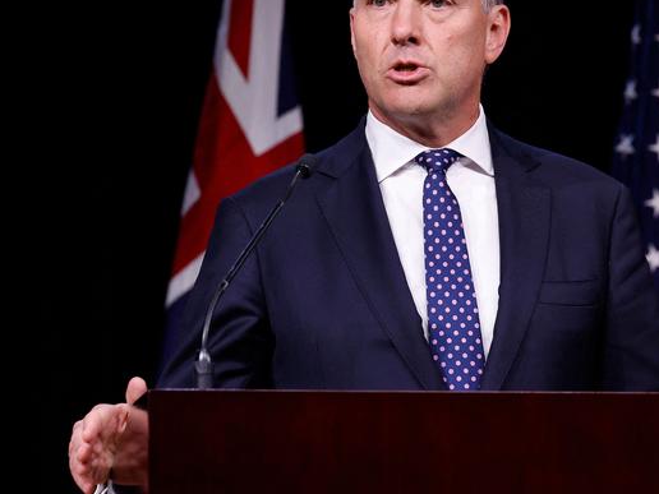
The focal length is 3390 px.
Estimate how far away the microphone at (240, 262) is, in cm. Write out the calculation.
Edges: (305, 155), (197, 388)
Actual size across the view ≈ 24.1 cm
Apparent size = √((305 - 197)² + (388 - 155)²) = 257 px
Depth = focal length × actual size / apparent size = 3390 × 24.1 / 257 = 317.9 cm
